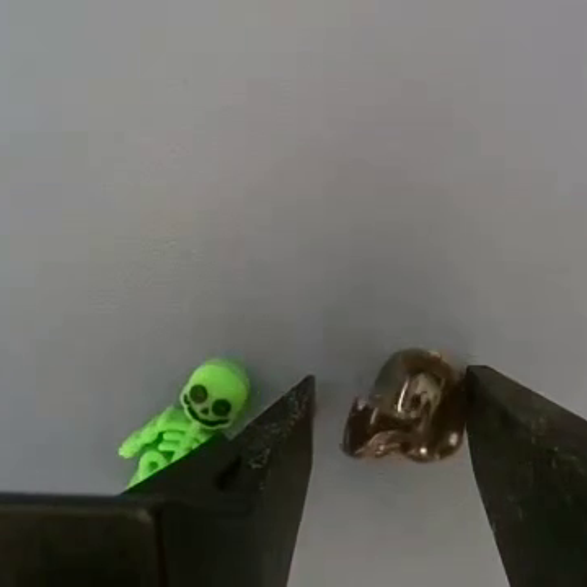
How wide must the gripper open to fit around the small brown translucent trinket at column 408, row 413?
0.8 inches
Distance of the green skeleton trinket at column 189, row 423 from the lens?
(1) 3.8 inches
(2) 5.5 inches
1
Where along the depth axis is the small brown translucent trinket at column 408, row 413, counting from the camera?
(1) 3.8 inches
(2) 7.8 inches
1
